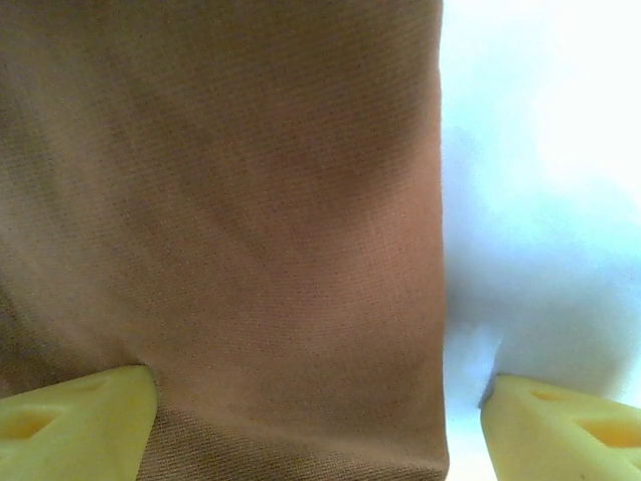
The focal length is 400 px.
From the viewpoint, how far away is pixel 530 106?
0.061 meters

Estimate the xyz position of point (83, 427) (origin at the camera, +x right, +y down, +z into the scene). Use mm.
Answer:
(-41, 32, 66)

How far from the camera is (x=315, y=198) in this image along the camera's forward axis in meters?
0.069

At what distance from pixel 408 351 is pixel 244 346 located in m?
0.035

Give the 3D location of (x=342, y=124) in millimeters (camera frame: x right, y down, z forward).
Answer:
(3, -18, 63)

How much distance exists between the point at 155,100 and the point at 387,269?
4.9 cm

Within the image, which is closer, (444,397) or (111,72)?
(111,72)

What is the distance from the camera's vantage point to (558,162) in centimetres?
6.3

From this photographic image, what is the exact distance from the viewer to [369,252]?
0.072 meters

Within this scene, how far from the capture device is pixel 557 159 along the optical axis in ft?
0.207

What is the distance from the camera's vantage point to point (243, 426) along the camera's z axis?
9.7 cm

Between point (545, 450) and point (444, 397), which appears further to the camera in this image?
point (444, 397)

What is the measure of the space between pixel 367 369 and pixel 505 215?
42 mm

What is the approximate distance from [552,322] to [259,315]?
57 millimetres

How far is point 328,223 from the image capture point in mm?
70

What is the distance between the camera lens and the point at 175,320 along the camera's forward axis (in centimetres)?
8.2

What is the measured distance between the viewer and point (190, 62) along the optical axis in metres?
0.061

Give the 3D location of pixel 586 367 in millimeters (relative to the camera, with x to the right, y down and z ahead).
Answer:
(53, 25, 79)

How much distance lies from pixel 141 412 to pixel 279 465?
37 mm

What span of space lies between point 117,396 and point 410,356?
6.0 centimetres
